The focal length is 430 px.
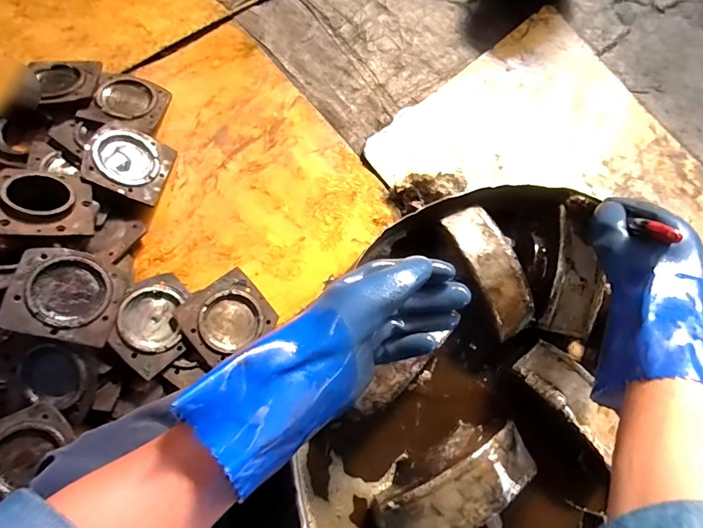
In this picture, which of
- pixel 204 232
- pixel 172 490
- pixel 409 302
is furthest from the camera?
pixel 204 232

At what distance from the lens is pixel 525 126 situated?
1081 mm

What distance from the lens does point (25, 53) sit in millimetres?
1299

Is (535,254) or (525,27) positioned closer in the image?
(535,254)

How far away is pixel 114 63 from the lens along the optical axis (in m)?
1.122

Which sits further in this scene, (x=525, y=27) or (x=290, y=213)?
(x=525, y=27)

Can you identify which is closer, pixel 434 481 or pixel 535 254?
pixel 434 481

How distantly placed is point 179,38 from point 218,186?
1.523 feet

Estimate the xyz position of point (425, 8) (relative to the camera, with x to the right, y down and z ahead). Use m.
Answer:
(0.203, -0.695, 1.170)

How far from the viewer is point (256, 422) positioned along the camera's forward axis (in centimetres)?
26.5

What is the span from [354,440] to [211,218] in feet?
2.126

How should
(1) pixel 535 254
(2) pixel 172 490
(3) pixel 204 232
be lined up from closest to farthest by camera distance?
1. (2) pixel 172 490
2. (1) pixel 535 254
3. (3) pixel 204 232

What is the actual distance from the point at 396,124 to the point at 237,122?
38.7 centimetres

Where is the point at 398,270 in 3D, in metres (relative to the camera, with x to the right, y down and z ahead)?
(0.036, 0.005, 0.325)

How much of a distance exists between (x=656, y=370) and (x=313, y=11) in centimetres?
116.3

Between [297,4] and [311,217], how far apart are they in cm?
62.5

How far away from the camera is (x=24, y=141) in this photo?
1.119 m

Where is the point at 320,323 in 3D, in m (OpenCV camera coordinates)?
(-0.022, 0.043, 0.310)

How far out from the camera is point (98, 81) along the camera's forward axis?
1.102 m

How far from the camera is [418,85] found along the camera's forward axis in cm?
108.1

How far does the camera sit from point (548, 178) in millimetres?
1040

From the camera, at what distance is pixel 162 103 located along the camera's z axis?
105.7cm

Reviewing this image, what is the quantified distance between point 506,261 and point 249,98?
0.820 meters
